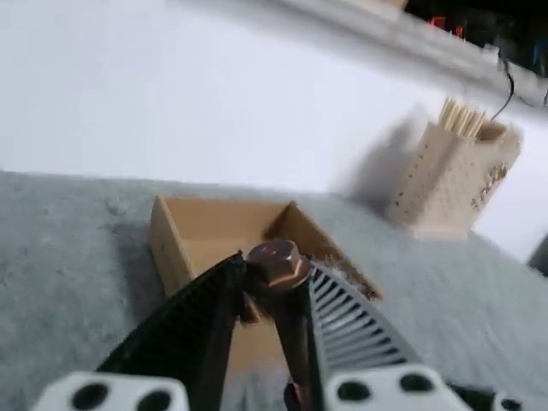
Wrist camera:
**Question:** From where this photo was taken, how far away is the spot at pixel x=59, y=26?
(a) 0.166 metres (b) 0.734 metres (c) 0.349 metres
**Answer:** (c)

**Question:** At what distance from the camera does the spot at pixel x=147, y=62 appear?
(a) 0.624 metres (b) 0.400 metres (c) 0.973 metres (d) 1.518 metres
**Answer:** (b)

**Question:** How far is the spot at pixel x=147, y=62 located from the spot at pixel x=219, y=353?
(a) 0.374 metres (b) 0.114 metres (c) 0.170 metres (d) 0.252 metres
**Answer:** (a)

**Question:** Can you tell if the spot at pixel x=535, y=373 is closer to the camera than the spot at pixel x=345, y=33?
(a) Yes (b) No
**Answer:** (a)

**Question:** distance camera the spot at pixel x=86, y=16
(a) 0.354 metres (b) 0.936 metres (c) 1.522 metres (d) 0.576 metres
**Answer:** (a)

